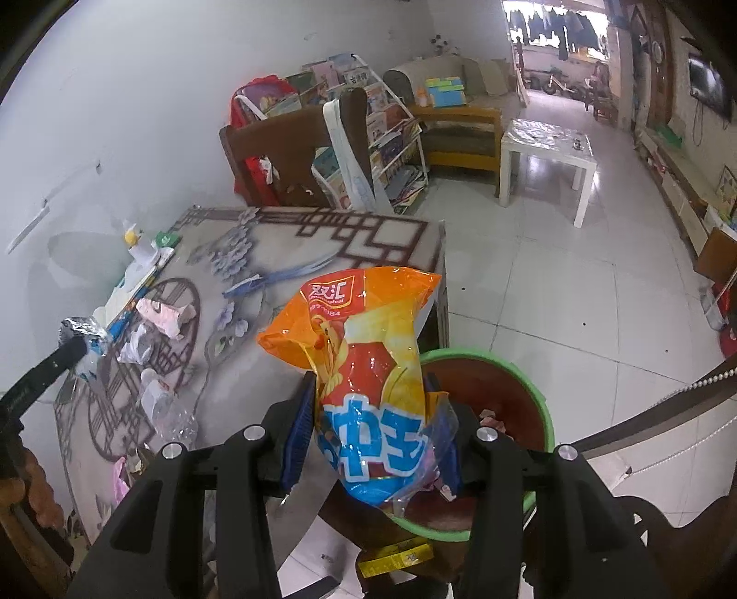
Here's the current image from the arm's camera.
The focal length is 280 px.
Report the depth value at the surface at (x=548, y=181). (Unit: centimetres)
About 160.8 cm
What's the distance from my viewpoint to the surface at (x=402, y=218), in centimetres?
About 42.5 cm
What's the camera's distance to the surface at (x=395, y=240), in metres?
About 0.403 m
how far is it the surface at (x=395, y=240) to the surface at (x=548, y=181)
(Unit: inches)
About 76.7 in
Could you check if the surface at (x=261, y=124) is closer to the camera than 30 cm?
No
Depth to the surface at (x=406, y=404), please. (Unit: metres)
About 0.095 m
